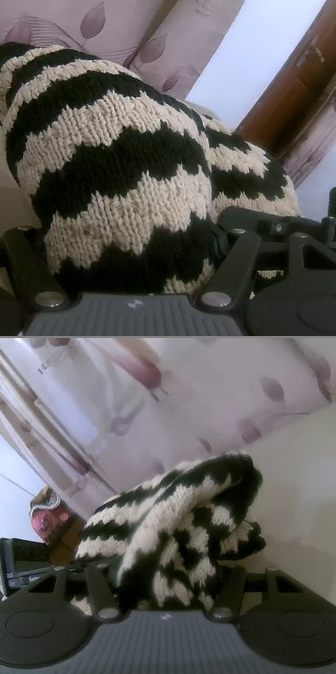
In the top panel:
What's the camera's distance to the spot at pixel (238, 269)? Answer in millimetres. 79 millimetres.
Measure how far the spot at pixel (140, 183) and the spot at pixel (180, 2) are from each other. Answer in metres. About 0.594 metres apart.
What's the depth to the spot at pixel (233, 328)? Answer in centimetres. Approximately 5.3 centimetres.
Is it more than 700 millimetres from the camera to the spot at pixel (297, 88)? yes
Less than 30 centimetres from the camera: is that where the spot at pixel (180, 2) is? no
